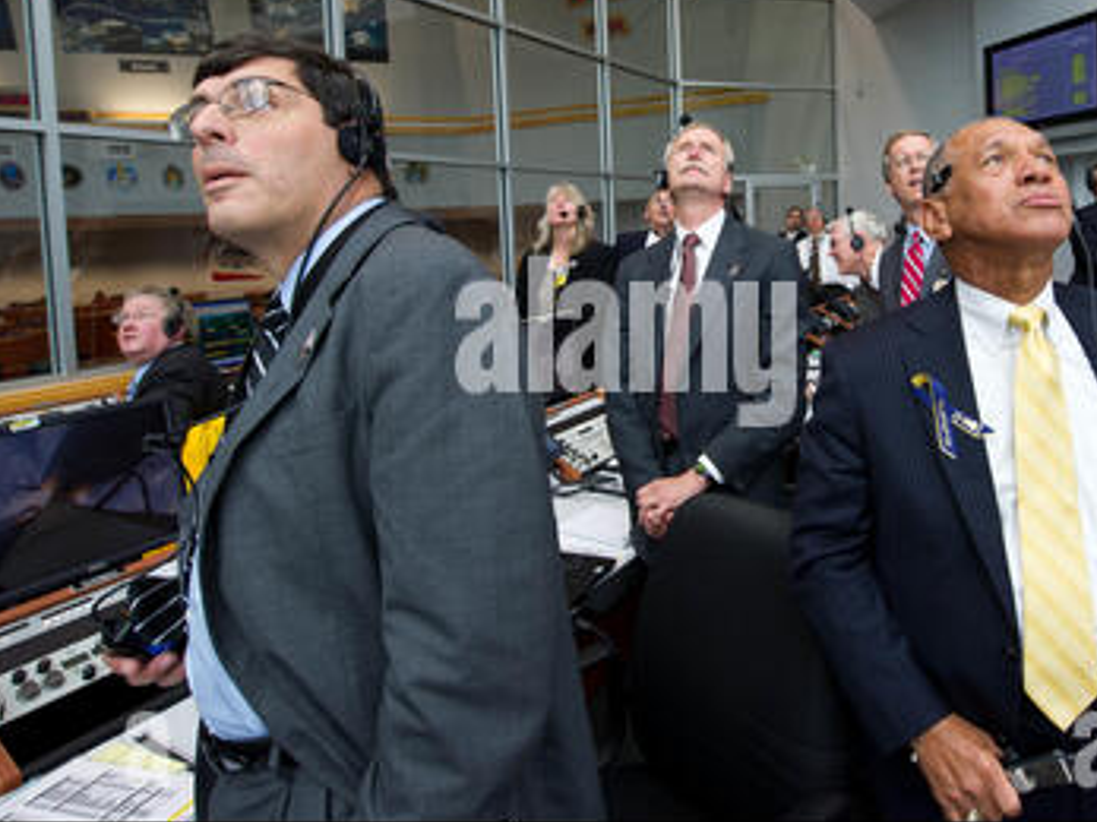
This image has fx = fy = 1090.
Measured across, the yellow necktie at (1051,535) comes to 7.3 cm.
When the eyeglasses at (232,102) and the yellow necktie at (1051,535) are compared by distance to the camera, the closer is the eyeglasses.
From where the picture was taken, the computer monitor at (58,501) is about 184.5 cm away.
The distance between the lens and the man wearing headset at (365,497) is 105.0 cm.
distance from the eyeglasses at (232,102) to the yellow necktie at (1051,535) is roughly 110.1 cm
